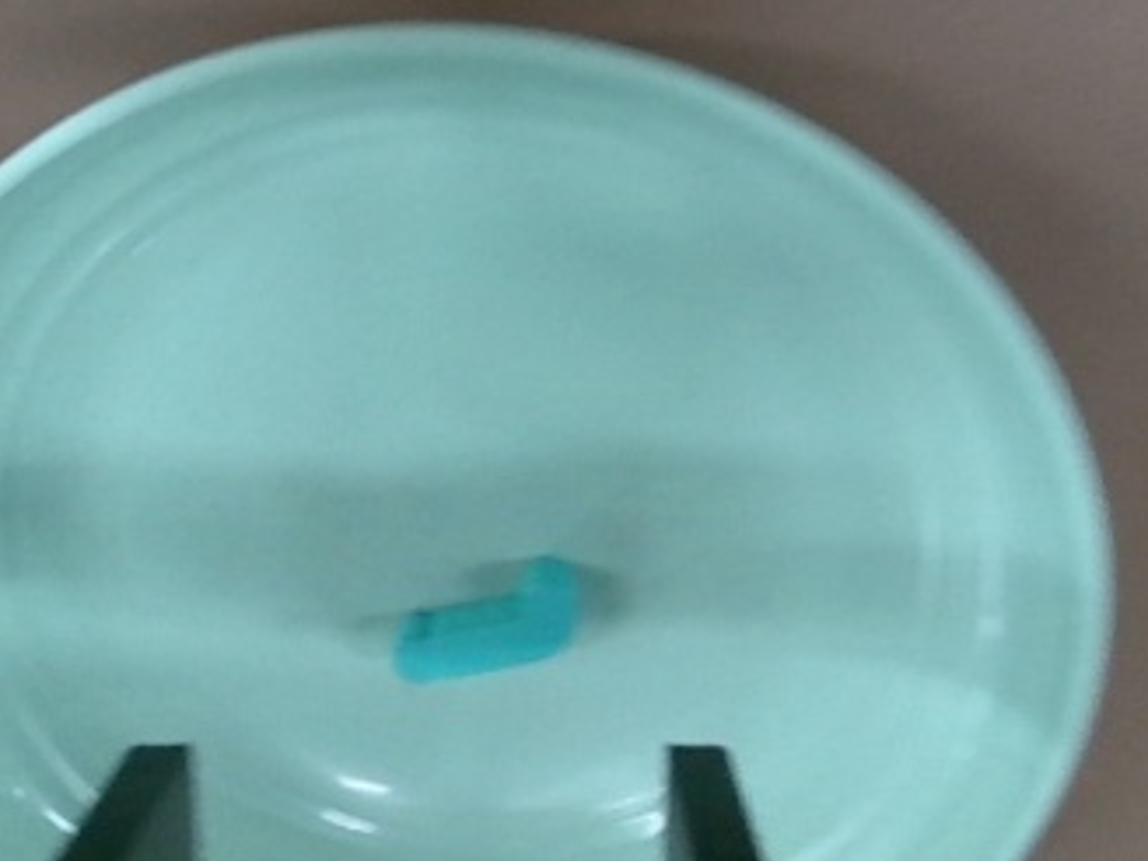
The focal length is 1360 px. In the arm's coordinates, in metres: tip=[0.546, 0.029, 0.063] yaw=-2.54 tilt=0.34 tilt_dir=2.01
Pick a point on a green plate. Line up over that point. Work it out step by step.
Green plate: pixel (355, 320)
Where the gripper would land: (469, 513)
Gap right in the image ≈ -0.016 m
Gap up in the image ≈ 0.034 m
Image right, in the arm's axes = (cos(yaw), sin(yaw)) = (cos(-2.54), sin(-2.54)) = (-0.824, -0.566)
Image up, in the arm's axes = (-sin(yaw), cos(yaw)) = (0.566, -0.824)
Move = gap right * image right + gap up * image up = -0.016 * (-0.824, -0.566) + 0.034 * (0.566, -0.824) = (0.032, -0.019) m
New position = tip + move = (0.546, 0.029) + (0.032, -0.019) = (0.578, 0.010) m
Distance to move = sqrt(0.032^2 + (-0.019)^2) = 0.037 m
Lined up before moving (within 0.02 m)? 0.037 >= 0.02, so no
